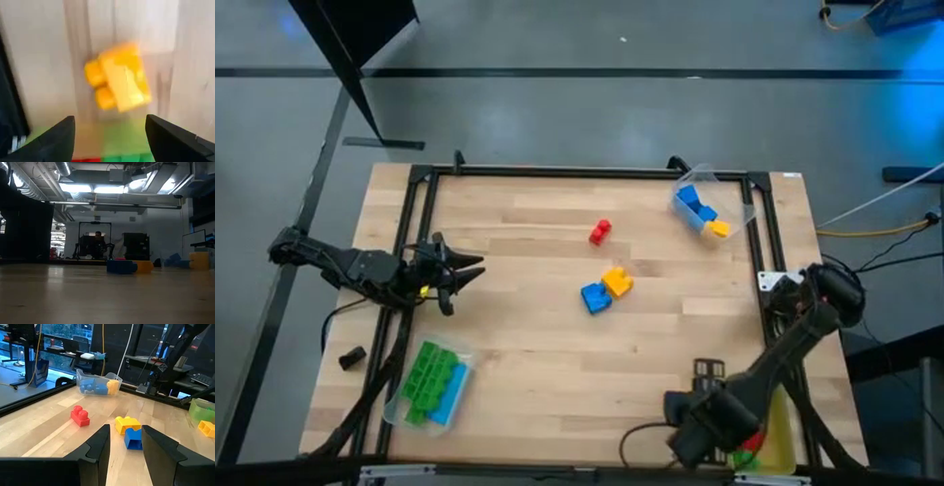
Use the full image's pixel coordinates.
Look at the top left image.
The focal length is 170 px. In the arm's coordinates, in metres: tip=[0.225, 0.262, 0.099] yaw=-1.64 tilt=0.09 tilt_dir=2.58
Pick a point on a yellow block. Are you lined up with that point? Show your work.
Yellow block: pixel (120, 76)
Where the gripper would land: (108, 83)
Offset right in the image ~ 0.012 m
Offset up in the image ~ 0.007 m
Image right, in the arm's axes = (cos(yaw), sin(yaw)) = (cos(-1.64), sin(-1.64)) = (-0.069, -0.998)
Image up, in the arm's axes = (-sin(yaw), cos(yaw)) = (0.998, -0.069)
Move = offset right * image right + offset up * image up = 0.012 * (-0.069, -0.998) + 0.007 * (0.998, -0.069) = (0.006, -0.012) m
New position = tip + move = (0.225, 0.262) + (0.006, -0.012) = (0.231, 0.250) m
Distance to move = sqrt(0.006**2 + (-0.012)**2) = 0.013 m
Lined up (within 0.02 m)? 0.013 < 0.02, so yes
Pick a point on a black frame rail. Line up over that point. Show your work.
Black frame rail: pixel (0, 79)
Where the gripper would land: (108, 83)
Offset right in the image ~ -0.125 m
Offset up in the image ~ -0.005 m, after correcting for the viewing angle (in raw pixels, the point is above the landing spot)
Image right, in the arm's axes = (cos(yaw), sin(yaw)) = (cos(-1.64), sin(-1.64)) = (-0.069, -0.998)
Image up, in the arm's axes = (-sin(yaw), cos(yaw)) = (0.998, -0.069)
Move = offset right * image right + offset up * image up = -0.125 * (-0.069, -0.998) + (-0.005) * (0.998, -0.069) = (0.004, 0.125) m
New position = tip + move = (0.225, 0.262) + (0.004, 0.125) = (0.229, 0.387) m
Distance to move = sqrt(0.004**2 + 0.125**2) = 0.125 m
Lined up already (within 0.02 m)? 0.125 >= 0.02, so no
